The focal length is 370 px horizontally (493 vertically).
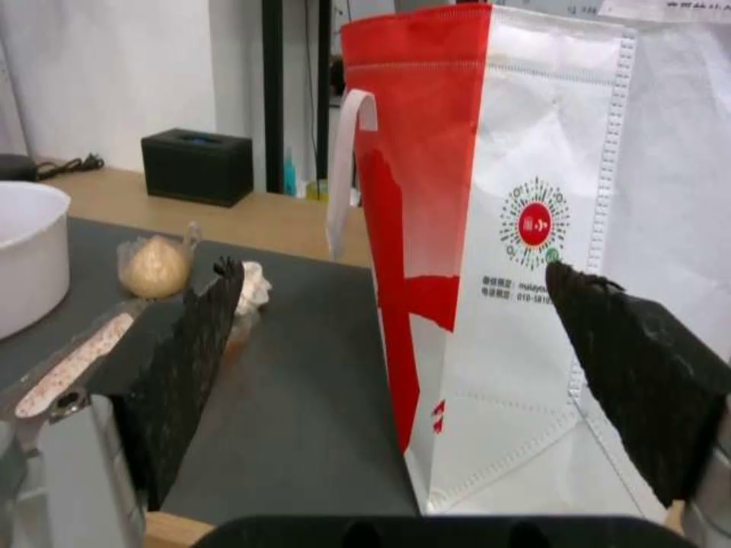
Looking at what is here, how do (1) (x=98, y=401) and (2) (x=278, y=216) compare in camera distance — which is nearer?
(1) (x=98, y=401)

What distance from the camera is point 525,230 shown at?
240mm

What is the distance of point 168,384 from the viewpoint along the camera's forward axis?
0.080 metres

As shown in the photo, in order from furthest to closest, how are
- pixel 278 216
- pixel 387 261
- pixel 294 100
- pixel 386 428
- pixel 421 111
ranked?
pixel 294 100 > pixel 278 216 > pixel 386 428 > pixel 387 261 > pixel 421 111

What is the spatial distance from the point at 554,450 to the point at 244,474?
0.253 m

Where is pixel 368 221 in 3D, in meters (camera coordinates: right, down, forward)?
(0.001, -0.035, 0.320)

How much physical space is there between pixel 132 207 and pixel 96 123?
0.322 metres

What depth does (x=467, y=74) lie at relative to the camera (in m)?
0.228

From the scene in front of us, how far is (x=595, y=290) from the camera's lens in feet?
0.320

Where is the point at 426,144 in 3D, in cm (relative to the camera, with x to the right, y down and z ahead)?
(4.0, -6.7, 25.3)

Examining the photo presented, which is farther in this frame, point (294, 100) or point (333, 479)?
point (294, 100)

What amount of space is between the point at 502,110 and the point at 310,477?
0.267 m

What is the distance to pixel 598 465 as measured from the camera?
27.8 cm

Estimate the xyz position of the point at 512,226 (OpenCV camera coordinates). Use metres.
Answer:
(0.094, -0.024, 0.240)

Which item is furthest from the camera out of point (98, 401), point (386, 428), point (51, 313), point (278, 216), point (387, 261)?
point (278, 216)

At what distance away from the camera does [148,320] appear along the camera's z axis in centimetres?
8.6

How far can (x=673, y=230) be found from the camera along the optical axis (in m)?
0.234

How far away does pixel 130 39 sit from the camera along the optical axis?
849mm

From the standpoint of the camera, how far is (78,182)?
2.767 feet

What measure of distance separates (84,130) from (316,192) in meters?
0.625

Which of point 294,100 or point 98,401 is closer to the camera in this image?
point 98,401

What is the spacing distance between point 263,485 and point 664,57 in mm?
365
